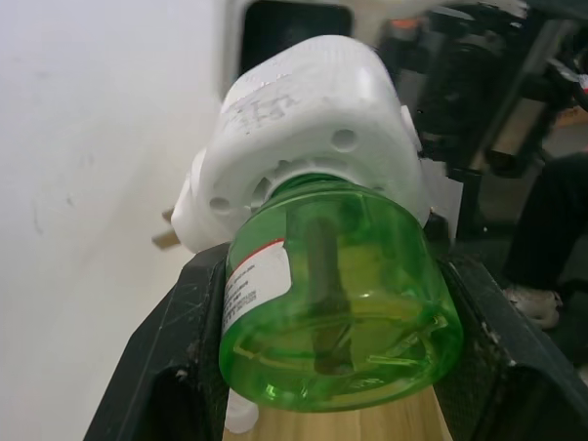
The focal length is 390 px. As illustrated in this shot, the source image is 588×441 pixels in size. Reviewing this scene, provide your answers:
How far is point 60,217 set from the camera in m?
0.30

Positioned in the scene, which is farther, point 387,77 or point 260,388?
point 387,77

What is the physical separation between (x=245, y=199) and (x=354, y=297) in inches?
1.74

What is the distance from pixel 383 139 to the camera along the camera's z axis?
0.08 meters

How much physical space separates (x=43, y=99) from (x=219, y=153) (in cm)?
27.8

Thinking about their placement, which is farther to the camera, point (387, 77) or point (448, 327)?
point (387, 77)

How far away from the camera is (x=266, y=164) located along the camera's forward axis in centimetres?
8.7

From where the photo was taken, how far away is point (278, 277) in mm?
64

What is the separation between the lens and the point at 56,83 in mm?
301

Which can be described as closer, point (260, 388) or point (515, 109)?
point (260, 388)

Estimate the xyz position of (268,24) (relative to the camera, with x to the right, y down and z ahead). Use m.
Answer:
(-0.009, -0.068, 0.132)

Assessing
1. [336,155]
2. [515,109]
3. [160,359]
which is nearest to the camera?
[160,359]

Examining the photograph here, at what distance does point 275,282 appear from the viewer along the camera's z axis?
6.3 cm

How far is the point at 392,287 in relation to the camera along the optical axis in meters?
0.06

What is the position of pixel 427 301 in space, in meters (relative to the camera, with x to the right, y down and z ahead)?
(0.022, 0.013, 0.062)

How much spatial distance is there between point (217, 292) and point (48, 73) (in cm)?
31.2

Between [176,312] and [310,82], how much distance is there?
0.183 ft

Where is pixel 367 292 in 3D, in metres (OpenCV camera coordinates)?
(0.012, 0.011, 0.060)

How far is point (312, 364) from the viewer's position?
6.7cm

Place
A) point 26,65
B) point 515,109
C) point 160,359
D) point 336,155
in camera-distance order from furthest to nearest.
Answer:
point 26,65
point 515,109
point 336,155
point 160,359

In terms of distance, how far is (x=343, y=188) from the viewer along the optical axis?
7.6 cm

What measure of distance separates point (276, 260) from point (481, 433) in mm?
45

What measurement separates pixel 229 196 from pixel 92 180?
0.30 metres
